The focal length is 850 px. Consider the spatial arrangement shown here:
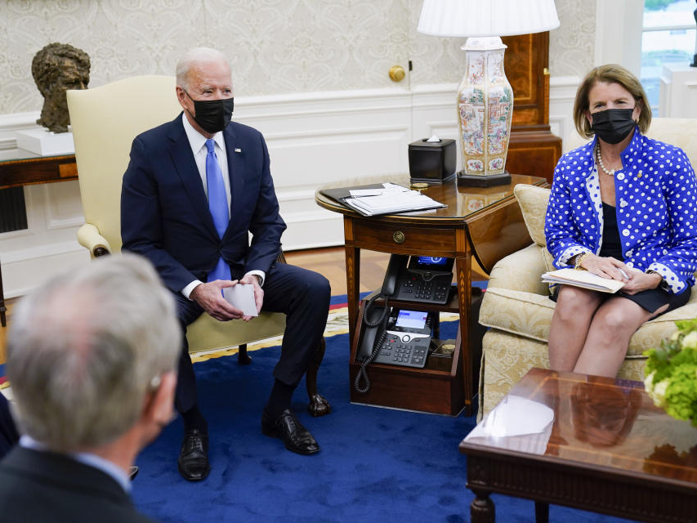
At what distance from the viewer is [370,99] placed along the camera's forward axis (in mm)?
4769

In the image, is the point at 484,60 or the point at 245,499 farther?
the point at 484,60

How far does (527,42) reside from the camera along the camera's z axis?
4479mm

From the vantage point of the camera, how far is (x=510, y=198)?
9.76 ft

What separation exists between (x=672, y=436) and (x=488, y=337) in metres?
0.94

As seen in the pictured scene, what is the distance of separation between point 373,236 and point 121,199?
2.72 ft

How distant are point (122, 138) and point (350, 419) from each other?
127cm

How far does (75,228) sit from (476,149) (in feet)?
7.47

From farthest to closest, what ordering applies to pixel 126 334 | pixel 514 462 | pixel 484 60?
1. pixel 484 60
2. pixel 514 462
3. pixel 126 334

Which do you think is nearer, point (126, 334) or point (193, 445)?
point (126, 334)

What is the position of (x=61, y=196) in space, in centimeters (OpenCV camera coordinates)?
(-144, -33, 428)

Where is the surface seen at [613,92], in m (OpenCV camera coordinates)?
(0.79, -0.50, 2.53)

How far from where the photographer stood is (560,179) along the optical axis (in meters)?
2.63

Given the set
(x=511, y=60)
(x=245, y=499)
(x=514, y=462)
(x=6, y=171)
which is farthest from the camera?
(x=511, y=60)

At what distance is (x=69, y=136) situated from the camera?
381cm

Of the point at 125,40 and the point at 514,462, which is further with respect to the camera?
the point at 125,40

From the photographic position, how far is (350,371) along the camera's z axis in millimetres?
2934

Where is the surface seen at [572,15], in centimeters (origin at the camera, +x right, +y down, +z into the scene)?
(121, -133, 459)

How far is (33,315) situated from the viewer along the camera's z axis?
0.90 meters

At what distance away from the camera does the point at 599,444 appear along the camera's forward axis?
174 centimetres

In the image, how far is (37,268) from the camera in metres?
4.31

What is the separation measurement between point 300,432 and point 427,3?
1.59 metres

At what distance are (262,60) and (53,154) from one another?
1318mm
